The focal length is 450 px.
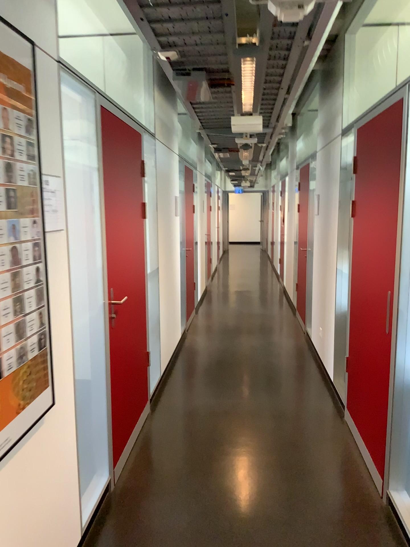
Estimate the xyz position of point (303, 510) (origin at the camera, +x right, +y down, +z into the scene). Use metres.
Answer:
(0.52, 1.28, 2.40)

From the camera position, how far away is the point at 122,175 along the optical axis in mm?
2727

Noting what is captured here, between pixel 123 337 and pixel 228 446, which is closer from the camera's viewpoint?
pixel 123 337

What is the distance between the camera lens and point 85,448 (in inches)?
84.8

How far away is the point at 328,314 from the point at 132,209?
2012mm

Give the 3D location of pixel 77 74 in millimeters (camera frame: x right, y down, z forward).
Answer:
(-562, -851, 2010)

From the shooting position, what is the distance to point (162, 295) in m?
4.32

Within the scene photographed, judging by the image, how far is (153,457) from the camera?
2.90m

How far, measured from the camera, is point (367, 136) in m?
2.57

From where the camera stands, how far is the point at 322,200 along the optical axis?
4.18 meters

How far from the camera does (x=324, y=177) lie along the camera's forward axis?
13.6ft

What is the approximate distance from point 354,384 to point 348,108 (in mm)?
2174

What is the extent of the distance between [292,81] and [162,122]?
1.84 meters

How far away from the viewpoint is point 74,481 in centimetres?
201

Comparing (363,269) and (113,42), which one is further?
(113,42)

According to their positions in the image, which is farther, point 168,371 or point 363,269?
point 168,371

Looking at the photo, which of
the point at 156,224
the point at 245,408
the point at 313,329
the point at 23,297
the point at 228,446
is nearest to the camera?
the point at 23,297

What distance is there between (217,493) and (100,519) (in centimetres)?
64

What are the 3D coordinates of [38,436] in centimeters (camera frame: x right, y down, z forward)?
(-60, 61, 163)

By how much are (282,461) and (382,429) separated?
28.3 inches

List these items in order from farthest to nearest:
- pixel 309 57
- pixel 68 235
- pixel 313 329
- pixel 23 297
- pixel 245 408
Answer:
pixel 313 329 → pixel 245 408 → pixel 309 57 → pixel 68 235 → pixel 23 297

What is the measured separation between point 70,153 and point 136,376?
168 centimetres

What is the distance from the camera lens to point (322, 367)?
425 cm
